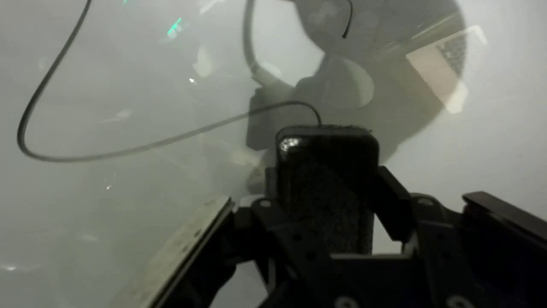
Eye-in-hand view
[request] Based on this photo, what's the distance between the black block-shaped eraser at (327, 167) and the surface at (377, 286)?
[reply] 7.5 cm
[request] Tell me whether the surface at (377, 286) is closer to the camera than the black block-shaped eraser at (327, 167).
[reply] Yes
[request] Please tell me whether the surface at (240, 221) or the surface at (314, 198) is farther from the camera.
[reply] The surface at (314, 198)
[request] How far into the scene is the surface at (426, 278), counting from the camera?
[reply] 7.9 cm
[request] How far is the surface at (240, 221) away from the surface at (272, 181)?
[reply] 3.2 cm
[request] I'm wondering how far the surface at (420, 249) is from the surface at (314, 198).
[reply] 6.7 cm
